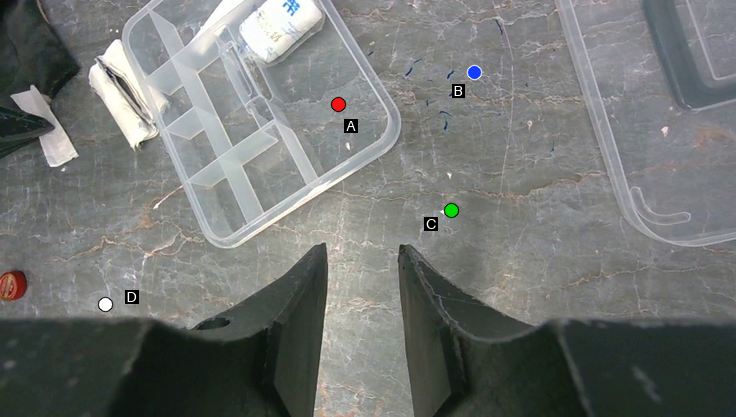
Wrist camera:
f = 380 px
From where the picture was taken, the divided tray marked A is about 26.7 centimetres away.
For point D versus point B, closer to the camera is point B.
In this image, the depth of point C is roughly 24.1 centimetres.
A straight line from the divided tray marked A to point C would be 10.9 centimetres long.
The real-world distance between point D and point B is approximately 34.0 centimetres.
